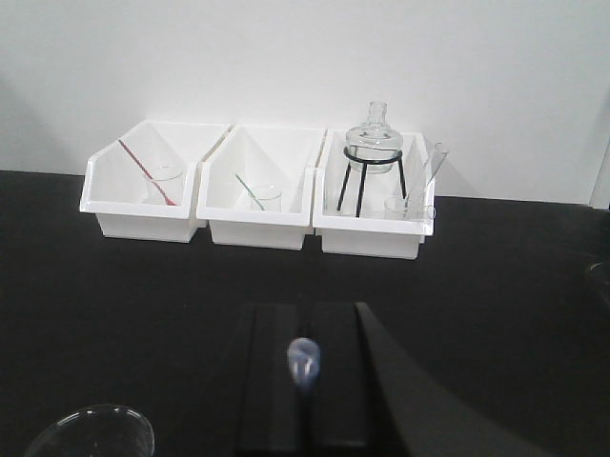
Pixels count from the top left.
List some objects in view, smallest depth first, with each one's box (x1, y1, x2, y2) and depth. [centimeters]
clear glass beaker: [24, 405, 154, 457], 30.4 cm
white plastic bin: [313, 130, 435, 259], 60.8 cm
clear glass bottle: [346, 101, 403, 174], 61.6 cm
white plastic bin: [80, 120, 229, 243], 68.0 cm
clear glass beaker: [250, 185, 282, 212], 70.2 cm
clear glass beaker: [143, 165, 184, 206], 71.0 cm
white plastic bin: [196, 126, 325, 249], 79.3 cm

